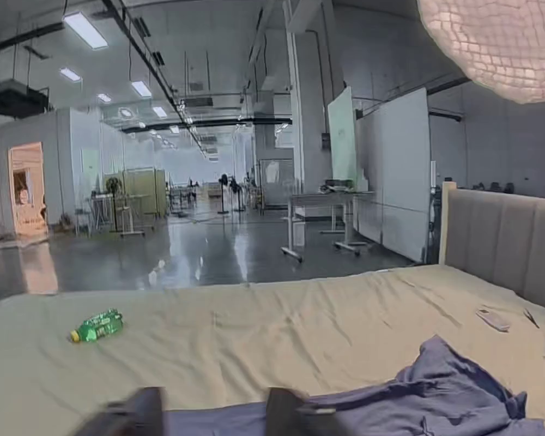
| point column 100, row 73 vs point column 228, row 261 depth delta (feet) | 9.4 |
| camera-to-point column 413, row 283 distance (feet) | 3.7 |
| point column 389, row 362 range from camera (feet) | 2.0 |
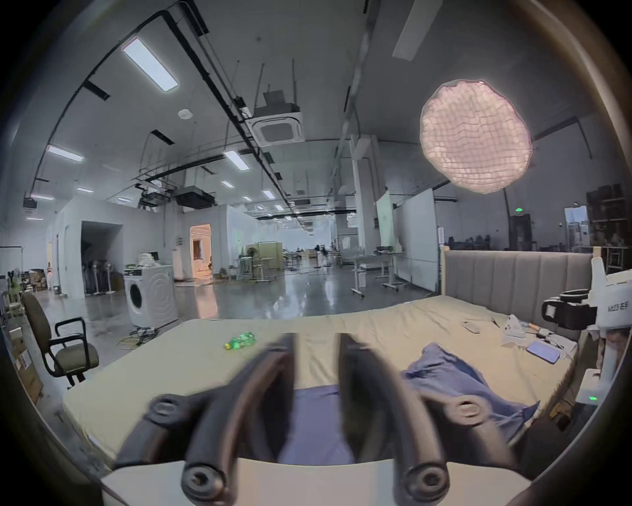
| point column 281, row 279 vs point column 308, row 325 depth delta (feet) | 16.1 |
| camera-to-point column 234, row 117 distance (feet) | 9.2 |
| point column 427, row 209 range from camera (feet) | 9.3 |
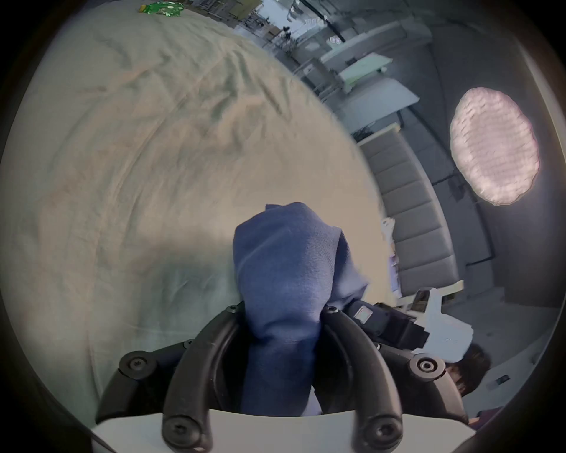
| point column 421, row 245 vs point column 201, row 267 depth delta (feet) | 2.0 |
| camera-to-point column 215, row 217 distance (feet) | 0.4 |
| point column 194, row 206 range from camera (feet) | 0.4 |
